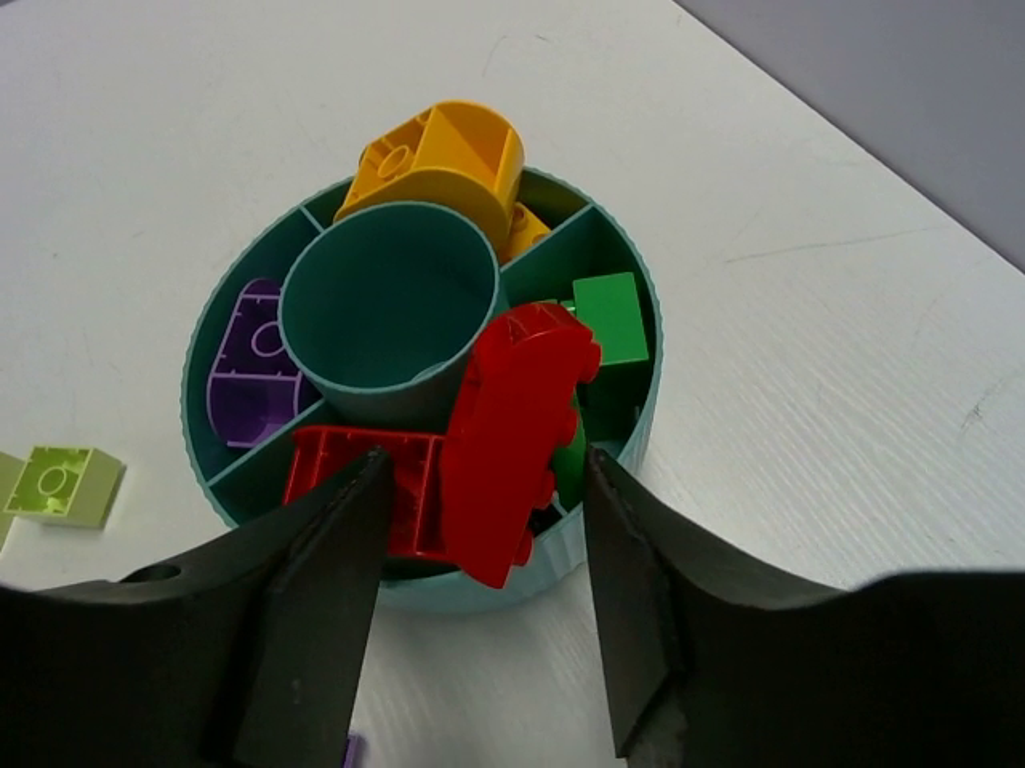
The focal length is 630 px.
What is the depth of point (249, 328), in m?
0.207
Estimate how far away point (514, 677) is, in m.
0.232
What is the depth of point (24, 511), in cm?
26.8
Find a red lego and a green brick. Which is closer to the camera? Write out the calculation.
Red lego: pixel (514, 415), depth ≈ 13.5 cm
Green brick: pixel (66, 487), depth ≈ 27.2 cm
Comparison: 13.5 < 27.2
Answer: red lego
